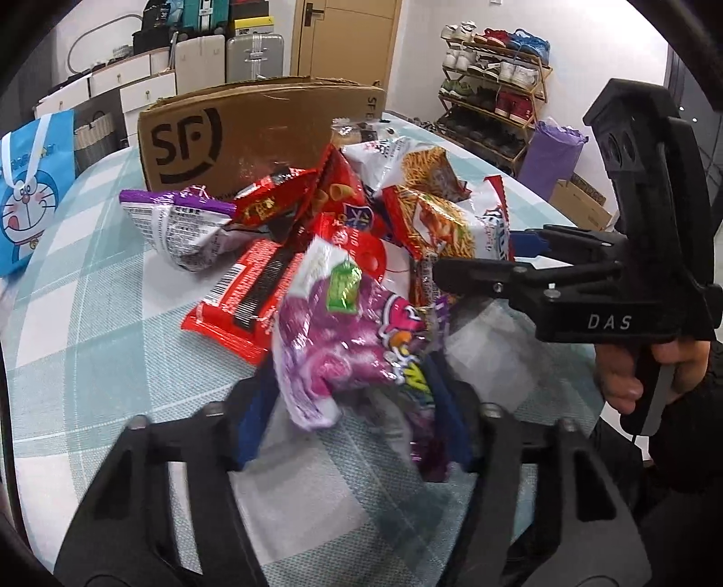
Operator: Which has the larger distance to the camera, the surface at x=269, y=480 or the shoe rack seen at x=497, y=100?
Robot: the shoe rack seen at x=497, y=100
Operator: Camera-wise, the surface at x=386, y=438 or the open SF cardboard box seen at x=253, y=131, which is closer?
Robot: the surface at x=386, y=438
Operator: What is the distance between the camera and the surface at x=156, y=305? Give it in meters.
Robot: 0.215 m
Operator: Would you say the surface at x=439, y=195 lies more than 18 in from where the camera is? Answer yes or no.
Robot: no
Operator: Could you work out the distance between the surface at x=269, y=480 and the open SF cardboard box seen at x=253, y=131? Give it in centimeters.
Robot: 30.0 cm
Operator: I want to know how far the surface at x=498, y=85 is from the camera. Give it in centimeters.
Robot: 155.7 cm
